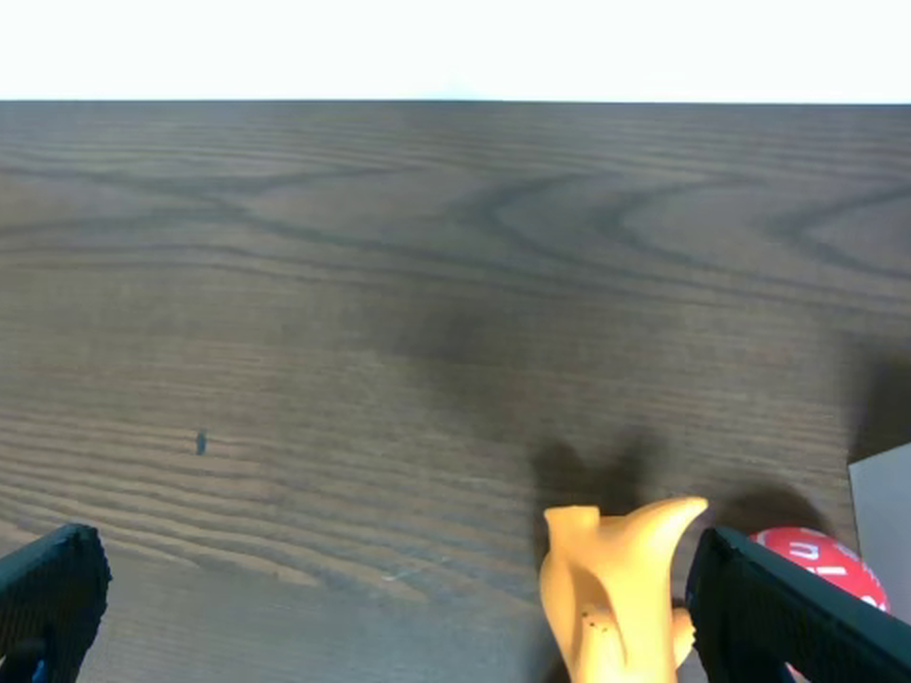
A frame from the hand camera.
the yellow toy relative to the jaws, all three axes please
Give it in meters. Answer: Right: 0.10 meters, down: 0.15 meters, forward: 0.11 meters
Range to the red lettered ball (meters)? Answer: Approx. 0.27 meters
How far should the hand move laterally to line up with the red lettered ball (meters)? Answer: Right: 0.19 meters
